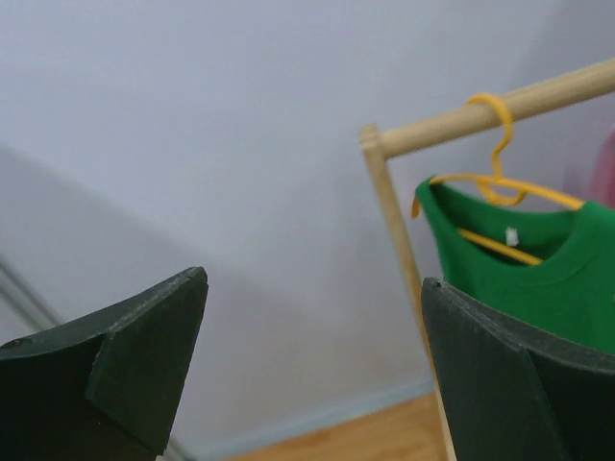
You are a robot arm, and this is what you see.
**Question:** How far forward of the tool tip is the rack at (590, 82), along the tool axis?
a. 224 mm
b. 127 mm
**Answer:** a

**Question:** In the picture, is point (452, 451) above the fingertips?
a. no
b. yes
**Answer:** a

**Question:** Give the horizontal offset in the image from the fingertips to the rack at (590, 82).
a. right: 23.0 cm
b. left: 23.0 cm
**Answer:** a

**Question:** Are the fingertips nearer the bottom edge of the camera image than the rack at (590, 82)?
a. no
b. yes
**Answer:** b

